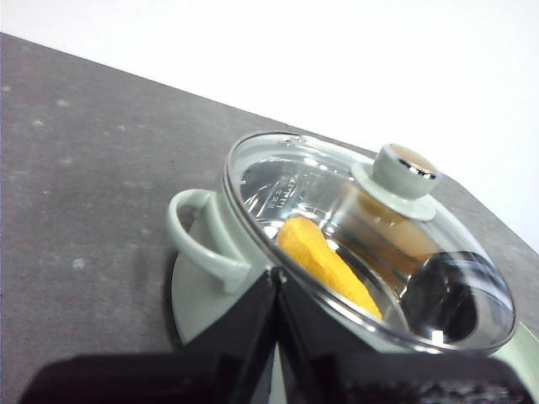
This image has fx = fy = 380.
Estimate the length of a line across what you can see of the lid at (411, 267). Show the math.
Actual span ≈ 23.6 cm
Opposite edges: (270, 133), (496, 347)
Span in pixels = √((496 - 270)² + (347 - 133)²) = 311 px
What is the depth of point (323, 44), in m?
0.807
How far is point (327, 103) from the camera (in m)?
0.899
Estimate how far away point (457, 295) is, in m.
0.325
